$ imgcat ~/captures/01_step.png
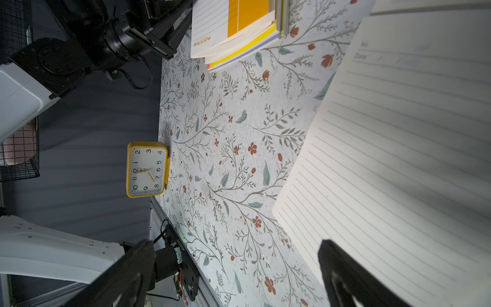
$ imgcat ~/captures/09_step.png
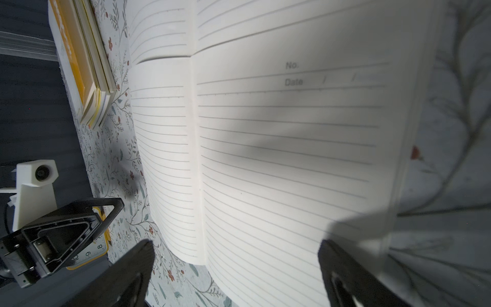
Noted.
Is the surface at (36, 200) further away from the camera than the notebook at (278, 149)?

yes

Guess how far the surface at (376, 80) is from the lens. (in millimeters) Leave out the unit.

76

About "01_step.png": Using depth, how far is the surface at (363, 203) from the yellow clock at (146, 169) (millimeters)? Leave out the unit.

499

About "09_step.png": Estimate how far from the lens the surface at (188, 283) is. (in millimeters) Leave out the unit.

237

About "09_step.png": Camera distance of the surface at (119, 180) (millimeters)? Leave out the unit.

367

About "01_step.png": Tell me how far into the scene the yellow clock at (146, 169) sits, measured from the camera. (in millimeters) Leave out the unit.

486

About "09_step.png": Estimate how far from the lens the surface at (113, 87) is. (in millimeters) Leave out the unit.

283

